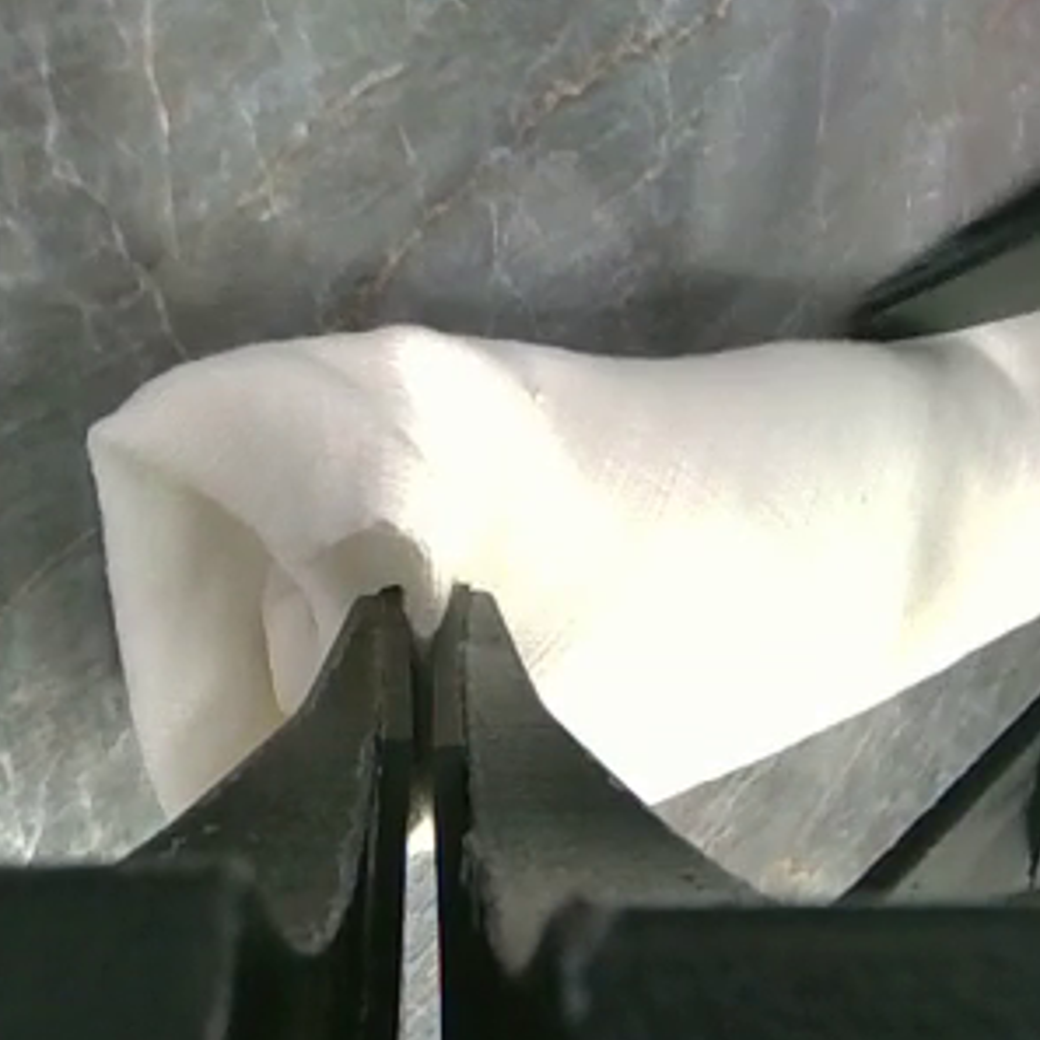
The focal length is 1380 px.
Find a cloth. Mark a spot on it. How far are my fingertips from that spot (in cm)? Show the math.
Where the fingertips would meet: at (428, 622), depth ≈ 14.9 cm
Cloth: at (730, 548), depth ≈ 18.7 cm
Forward = object depth - fingertip depth = 18.7 - 14.9 = 3.8 cm
Right of the fingertips ≈ 4.0 cm
Down from the fingertips ≈ -0.5 cm
Distance = √(forward² + right² + down²) = √(3.8² + 4.0² + (-0.5)²) = 5.5 cm
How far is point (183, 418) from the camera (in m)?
0.143
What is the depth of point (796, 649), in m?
0.202
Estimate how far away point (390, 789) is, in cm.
9.1
